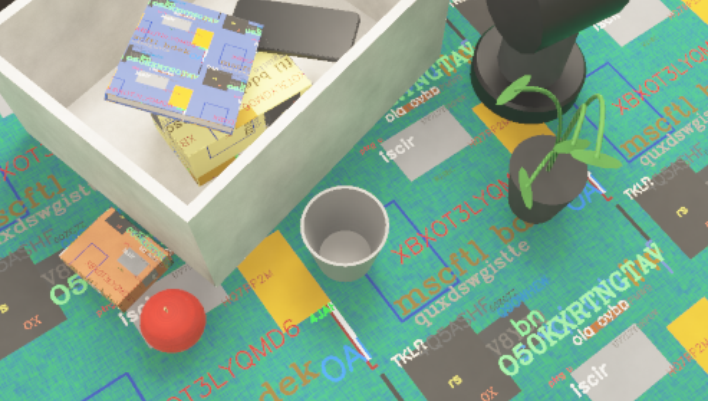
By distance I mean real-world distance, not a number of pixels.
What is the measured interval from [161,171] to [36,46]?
182 millimetres

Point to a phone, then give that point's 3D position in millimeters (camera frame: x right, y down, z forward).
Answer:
(300, 29), at (-59, -193, 907)

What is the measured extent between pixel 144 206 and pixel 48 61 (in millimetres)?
221

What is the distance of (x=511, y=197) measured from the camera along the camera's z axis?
2.868ft

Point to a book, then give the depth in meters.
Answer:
(187, 63), 0.820 meters

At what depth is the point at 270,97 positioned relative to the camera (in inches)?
34.75

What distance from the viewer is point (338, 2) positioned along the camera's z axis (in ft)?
3.384

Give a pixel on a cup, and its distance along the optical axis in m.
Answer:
(345,232), 0.888 m

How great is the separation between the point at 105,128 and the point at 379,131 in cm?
32.0

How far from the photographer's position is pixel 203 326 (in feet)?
2.654

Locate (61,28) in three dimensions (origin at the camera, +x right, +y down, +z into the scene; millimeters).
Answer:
(-311, -183, 871)

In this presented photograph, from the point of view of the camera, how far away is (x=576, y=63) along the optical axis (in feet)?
3.130

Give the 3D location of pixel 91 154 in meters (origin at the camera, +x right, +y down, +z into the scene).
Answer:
(-0.252, -0.044, 0.780)

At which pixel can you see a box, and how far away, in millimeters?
(117,259), 846 millimeters

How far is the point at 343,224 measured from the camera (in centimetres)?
87.9

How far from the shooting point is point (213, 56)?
839 millimetres

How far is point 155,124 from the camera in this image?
925mm
